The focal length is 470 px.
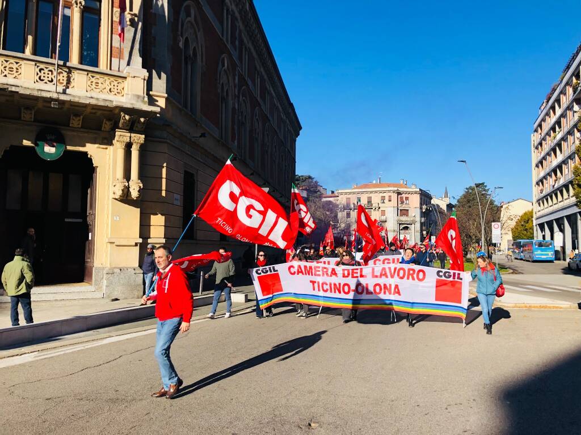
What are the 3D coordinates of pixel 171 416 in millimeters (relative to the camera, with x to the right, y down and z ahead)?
(-1248, 2084, 4949)

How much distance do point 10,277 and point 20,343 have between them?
145 centimetres

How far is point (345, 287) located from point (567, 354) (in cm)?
474

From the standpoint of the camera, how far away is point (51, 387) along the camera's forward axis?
6.05 m

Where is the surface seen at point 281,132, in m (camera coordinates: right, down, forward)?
(-0.89, -8.05, 44.94)

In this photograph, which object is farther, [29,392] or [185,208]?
[185,208]

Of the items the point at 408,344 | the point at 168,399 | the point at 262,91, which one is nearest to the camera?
the point at 168,399

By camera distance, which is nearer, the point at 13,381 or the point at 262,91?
the point at 13,381

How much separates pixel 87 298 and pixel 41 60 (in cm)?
717

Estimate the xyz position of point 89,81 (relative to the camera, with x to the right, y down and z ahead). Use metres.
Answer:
(-6.05, -4.10, 14.30)

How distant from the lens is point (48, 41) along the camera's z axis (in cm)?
1498

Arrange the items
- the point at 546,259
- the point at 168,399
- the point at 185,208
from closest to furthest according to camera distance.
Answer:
the point at 168,399, the point at 185,208, the point at 546,259

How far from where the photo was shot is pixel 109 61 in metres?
15.3

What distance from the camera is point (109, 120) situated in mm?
15055

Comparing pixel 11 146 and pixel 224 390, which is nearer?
pixel 224 390

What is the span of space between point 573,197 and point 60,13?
54040 millimetres

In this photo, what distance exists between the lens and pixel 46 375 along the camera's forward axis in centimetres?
661

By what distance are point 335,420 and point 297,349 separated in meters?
3.47

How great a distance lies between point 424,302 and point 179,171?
35.2 feet

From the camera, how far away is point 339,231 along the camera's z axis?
7606 centimetres

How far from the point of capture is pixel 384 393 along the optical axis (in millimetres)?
5730

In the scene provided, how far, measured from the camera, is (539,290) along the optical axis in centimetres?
2130

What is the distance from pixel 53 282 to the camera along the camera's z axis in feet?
53.4
